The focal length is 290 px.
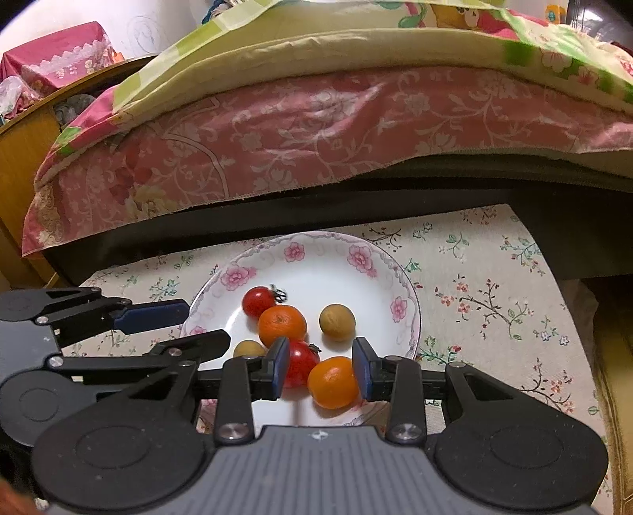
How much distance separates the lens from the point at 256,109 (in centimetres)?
24.8

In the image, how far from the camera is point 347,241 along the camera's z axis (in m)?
0.250

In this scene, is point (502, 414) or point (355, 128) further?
point (355, 128)

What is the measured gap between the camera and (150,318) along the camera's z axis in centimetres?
16.5

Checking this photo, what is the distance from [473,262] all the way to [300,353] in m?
0.173

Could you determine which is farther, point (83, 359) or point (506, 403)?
point (83, 359)

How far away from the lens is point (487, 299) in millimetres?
216

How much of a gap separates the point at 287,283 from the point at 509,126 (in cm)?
25.9

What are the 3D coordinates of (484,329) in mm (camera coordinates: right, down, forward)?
(127, 42, 200)

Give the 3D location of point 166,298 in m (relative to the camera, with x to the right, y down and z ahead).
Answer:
(-0.170, 0.026, 0.297)

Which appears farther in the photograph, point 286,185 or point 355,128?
point 286,185

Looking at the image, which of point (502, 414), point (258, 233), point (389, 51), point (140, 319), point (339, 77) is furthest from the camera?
point (258, 233)

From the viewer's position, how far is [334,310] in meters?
0.209

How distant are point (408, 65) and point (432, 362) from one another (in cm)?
25.9

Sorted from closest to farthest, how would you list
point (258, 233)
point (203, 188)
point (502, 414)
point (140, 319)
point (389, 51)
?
point (502, 414) < point (140, 319) < point (389, 51) < point (203, 188) < point (258, 233)

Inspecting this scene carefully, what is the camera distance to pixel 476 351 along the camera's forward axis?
18.9 cm

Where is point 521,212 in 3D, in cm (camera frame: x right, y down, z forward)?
(22.5, -7.0, 26.8)

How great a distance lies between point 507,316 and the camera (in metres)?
0.200

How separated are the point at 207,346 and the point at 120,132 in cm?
30.4

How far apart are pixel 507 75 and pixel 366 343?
0.287 meters

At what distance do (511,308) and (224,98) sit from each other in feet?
1.100

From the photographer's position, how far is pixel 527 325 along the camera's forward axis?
19.0 cm

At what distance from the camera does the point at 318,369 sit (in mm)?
175
